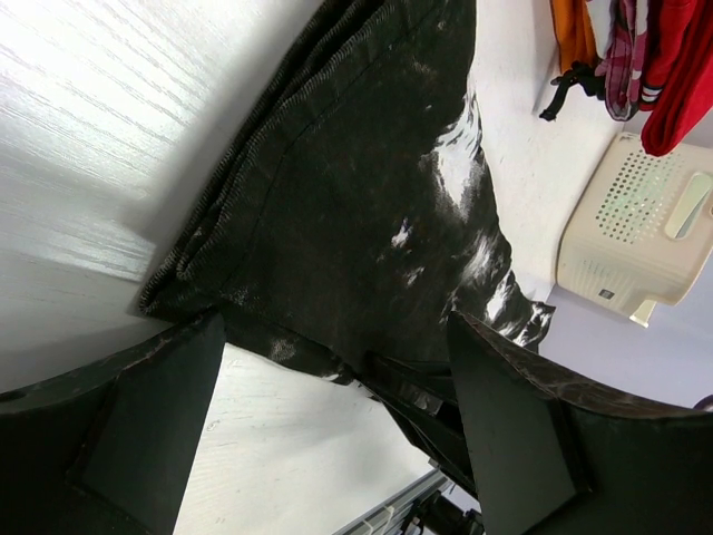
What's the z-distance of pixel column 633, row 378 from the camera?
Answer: Pixel column 633, row 378 sits about 94 cm away.
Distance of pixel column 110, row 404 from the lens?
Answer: The camera is 8 cm from pixel column 110, row 404.
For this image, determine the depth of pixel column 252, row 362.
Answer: Somewhere near 18 cm.
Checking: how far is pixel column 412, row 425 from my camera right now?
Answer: 25 cm, roughly.
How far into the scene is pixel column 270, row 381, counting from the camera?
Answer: Estimated at 20 cm.
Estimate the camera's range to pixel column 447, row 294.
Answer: That's 33 cm.
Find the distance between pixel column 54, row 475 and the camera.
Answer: Somewhere near 7 cm.
